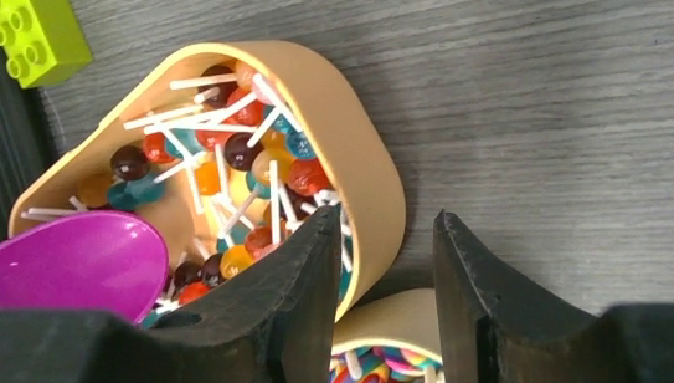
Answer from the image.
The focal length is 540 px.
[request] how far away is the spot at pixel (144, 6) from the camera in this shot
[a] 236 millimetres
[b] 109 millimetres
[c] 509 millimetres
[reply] [a] 236 millimetres
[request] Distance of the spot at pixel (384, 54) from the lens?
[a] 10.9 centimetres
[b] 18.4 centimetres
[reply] [b] 18.4 centimetres
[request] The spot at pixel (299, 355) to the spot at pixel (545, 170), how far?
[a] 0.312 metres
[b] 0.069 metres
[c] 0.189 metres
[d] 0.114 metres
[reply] [d] 0.114 metres
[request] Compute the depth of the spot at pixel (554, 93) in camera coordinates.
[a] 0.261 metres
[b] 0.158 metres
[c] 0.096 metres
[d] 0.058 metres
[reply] [b] 0.158 metres
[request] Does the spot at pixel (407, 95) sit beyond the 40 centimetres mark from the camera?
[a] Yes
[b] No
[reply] [b] No
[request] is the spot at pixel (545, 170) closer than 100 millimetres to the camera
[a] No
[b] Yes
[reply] [a] No
